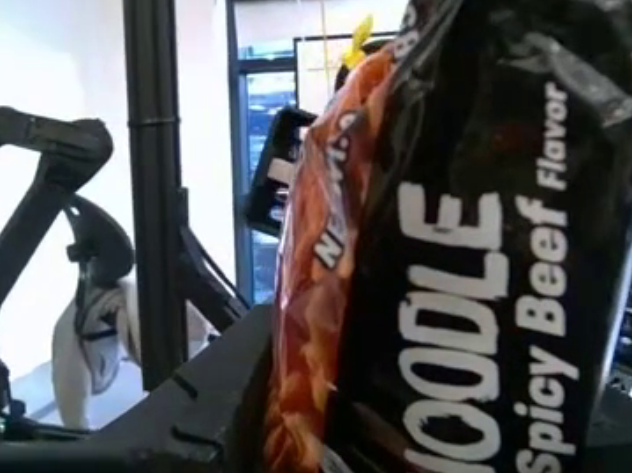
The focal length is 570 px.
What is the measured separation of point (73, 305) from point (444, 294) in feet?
6.07

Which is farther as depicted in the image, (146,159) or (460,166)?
(146,159)

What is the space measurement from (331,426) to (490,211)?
0.03 meters

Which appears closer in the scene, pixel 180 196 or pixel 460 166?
pixel 460 166

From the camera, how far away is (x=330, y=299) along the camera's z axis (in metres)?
0.07

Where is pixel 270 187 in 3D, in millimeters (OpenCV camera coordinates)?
(-21, -23, 261)

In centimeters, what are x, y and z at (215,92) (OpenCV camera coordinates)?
(-58.1, -83.8, 329.1)

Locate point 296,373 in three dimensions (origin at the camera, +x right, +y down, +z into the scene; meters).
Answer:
(-0.002, 0.017, 0.072)

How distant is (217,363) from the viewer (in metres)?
0.08

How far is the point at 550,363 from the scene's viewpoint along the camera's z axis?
0.201 ft

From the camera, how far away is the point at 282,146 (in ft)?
0.85

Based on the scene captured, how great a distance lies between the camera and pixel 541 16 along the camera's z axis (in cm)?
6.0

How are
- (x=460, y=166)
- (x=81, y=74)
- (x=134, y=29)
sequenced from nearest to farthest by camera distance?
1. (x=460, y=166)
2. (x=134, y=29)
3. (x=81, y=74)

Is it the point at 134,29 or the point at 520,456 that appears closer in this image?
the point at 520,456

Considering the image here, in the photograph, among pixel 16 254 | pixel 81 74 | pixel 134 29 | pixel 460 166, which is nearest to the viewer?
pixel 460 166

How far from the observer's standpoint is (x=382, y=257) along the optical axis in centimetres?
6.4

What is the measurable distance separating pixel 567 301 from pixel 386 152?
0.082ft

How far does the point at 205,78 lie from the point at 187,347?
9.648 feet

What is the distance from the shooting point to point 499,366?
0.06 metres

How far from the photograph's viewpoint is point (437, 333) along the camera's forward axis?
63 millimetres

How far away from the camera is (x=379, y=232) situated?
64 millimetres

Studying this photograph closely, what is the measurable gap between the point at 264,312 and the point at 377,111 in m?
0.05
